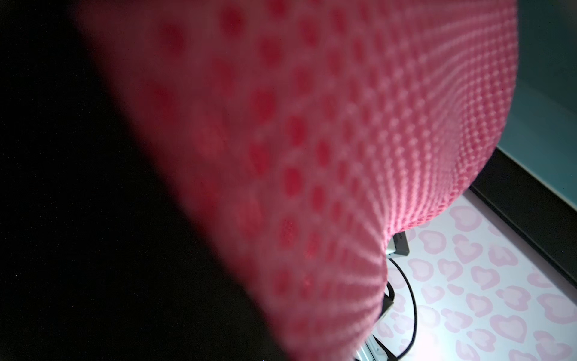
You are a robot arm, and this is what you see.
Work out how much farther the point at (458, 264) lies from the camera than the point at (306, 320) does. Report lengths in centimetres. Format: JSON
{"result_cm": 55.0}

What's the distance from my viewpoint to the point at (464, 346)? Report lengths in centimetres. Format: JSON
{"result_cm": 60.7}

Along the viewing direction, how far away is the point at (476, 244)? Report lengths in centimetres. Format: JSON
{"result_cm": 57.3}

Depth of the point at (480, 321) from the viewer? Report lengths in centimetres. Format: JSON
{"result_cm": 58.2}

please estimate depth for the point at (493, 326)
Report lengths in centimetres. Format: JSON
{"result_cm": 56.8}

depth from camera for the point at (429, 239)
Report lengths in centimetres. Format: JSON
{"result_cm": 63.3}

